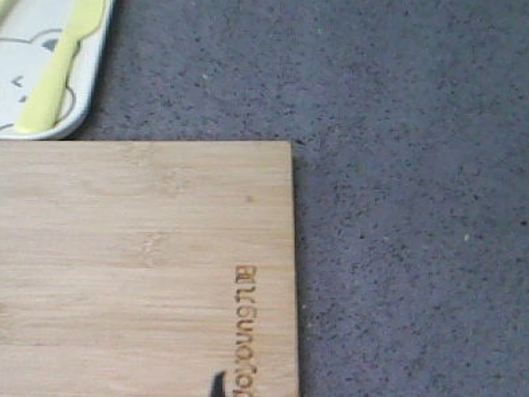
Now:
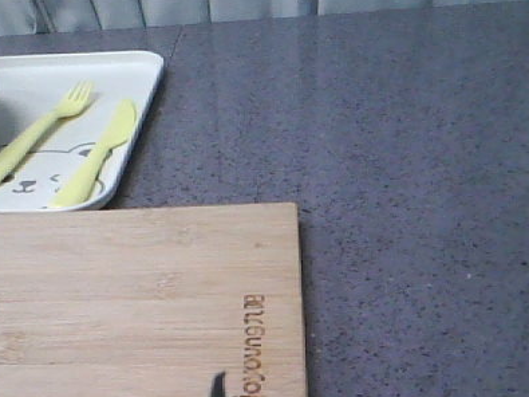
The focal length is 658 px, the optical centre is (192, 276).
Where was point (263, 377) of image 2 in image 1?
[255, 369]
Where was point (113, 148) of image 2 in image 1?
[82, 39]
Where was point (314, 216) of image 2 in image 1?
[308, 150]
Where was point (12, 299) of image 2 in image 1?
out of view
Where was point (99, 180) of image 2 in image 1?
[70, 88]
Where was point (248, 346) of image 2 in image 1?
[240, 331]
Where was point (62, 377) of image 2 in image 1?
[50, 362]
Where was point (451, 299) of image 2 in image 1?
[447, 265]
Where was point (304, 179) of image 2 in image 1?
[299, 95]
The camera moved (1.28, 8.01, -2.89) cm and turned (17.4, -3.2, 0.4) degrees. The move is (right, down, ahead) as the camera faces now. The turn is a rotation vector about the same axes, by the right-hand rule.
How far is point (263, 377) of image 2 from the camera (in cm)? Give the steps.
Match in image 1: (255, 369)
Lens distortion: small
With the camera's turn undone = (255, 369) rotated by (-17.4, 3.2, -0.4) degrees = (302, 590)
Shift in y = 590 − 377 = 213 px
Pixels from centre = 590 − 276 = 314 px
Depth = (focal length × move down − pixels from centre × move ahead) ÷ shift = (658 × 8.01 − 314 × (-2.89)) ÷ 213 = (5270.58 − (-907.46)) ÷ 213 = 6178.04 ÷ 213 = 29.0 cm
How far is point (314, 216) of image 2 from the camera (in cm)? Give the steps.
Match in image 1: (308, 150)
Lens distortion: small
With the camera's turn undone = (308, 150) rotated by (-17.4, 3.2, -0.4) degrees = (345, 350)
Shift in y = 350 − 216 = 134 px
Pixels from centre = 350 − 276 = 74 px
Depth = (focal length × move down − pixels from centre × move ahead) ÷ shift = (658 × 8.01 − 74 × (-2.89)) ÷ 134 = (5270.58 − (-213.86)) ÷ 134 = 5484.44 ÷ 134 = 40.9 cm
